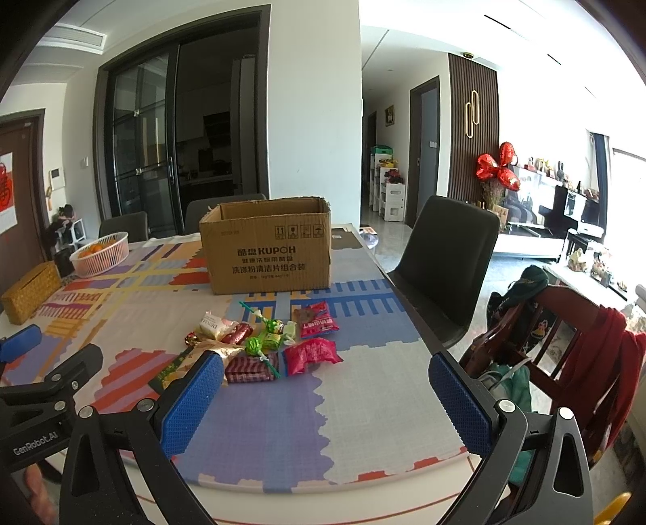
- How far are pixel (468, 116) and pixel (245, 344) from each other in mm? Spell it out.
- Two thousand eight hundred thirteen millimetres
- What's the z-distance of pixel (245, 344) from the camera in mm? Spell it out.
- Three hundred ten millimetres
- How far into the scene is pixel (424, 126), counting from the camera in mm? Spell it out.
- Two thousand nine hundred fifty-six millimetres
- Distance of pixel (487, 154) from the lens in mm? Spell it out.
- Two thousand sixty-three millimetres
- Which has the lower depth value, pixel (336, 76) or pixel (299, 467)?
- Pixel (299, 467)
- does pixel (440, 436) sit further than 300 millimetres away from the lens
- No
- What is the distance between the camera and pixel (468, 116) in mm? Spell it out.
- One thousand eight hundred fifty-three millimetres
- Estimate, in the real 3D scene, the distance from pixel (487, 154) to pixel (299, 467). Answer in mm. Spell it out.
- Three thousand twenty-four millimetres
